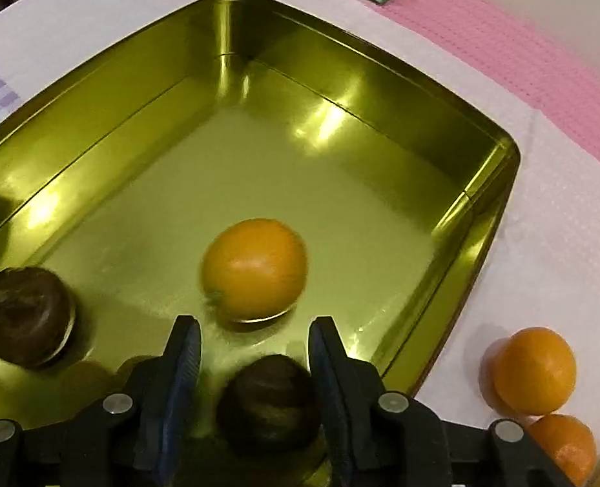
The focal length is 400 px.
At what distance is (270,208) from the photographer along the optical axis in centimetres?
17.5

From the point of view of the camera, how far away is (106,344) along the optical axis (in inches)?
5.44

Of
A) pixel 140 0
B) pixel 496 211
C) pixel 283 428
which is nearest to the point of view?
pixel 283 428

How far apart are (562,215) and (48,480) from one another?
0.26 m

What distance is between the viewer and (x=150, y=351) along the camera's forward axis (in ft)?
0.46

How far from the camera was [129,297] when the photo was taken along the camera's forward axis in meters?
0.15

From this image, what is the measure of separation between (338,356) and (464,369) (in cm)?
8.6

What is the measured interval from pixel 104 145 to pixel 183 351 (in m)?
0.13

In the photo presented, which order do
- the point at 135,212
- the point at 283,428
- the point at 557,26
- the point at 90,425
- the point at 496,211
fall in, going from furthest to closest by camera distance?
the point at 557,26 > the point at 135,212 > the point at 496,211 > the point at 283,428 > the point at 90,425

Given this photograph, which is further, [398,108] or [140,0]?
[140,0]

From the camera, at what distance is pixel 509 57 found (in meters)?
0.28

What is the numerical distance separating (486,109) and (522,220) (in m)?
0.09

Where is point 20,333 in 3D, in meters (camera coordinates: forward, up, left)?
(0.112, -0.033, 0.097)

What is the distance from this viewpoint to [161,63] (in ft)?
0.59

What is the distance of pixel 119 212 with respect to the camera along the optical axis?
16.3 cm

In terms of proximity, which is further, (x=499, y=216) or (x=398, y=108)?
(x=398, y=108)

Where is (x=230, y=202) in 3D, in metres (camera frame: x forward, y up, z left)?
(0.173, 0.018, 0.030)

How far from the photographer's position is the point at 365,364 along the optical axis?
3.80 inches

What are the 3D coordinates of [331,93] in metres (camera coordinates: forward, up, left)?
(0.202, 0.080, -0.018)

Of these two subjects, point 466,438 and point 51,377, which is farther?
point 51,377

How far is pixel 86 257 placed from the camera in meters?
0.15

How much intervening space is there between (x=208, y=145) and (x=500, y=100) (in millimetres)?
202

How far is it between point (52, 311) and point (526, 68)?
361mm
